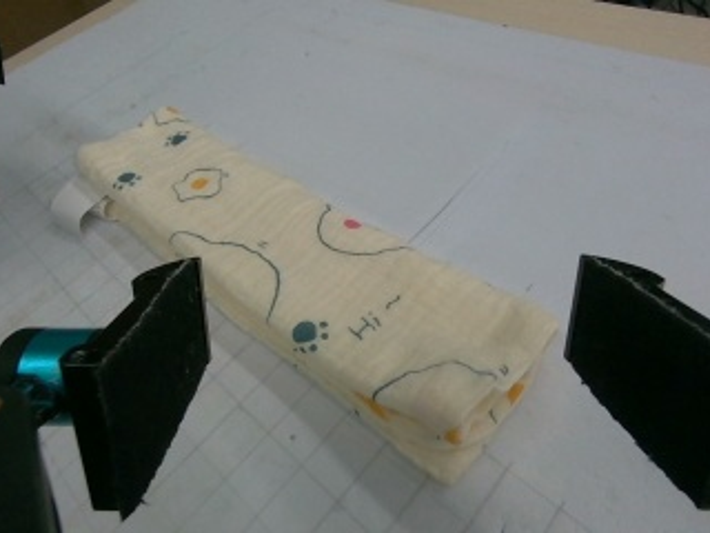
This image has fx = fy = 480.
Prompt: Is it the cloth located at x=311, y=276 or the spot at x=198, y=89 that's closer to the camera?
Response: the cloth located at x=311, y=276

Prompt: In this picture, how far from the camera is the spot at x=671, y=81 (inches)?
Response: 11.1 in

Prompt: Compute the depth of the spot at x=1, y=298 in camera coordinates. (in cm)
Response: 26.8 cm

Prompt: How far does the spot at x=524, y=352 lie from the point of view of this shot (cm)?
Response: 17.1 cm

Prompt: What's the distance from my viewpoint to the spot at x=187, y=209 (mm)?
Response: 249 mm

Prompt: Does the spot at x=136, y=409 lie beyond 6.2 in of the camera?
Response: nope

